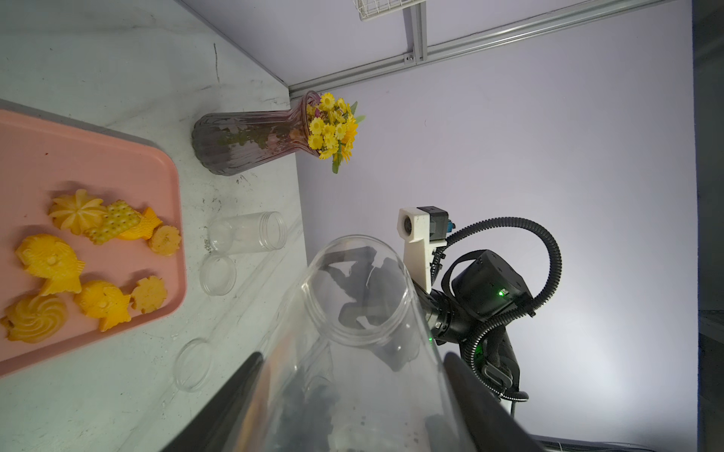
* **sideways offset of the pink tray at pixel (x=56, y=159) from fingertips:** 31 cm left
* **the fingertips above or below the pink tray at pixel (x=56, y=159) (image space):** below
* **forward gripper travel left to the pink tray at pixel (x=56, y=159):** 20 cm
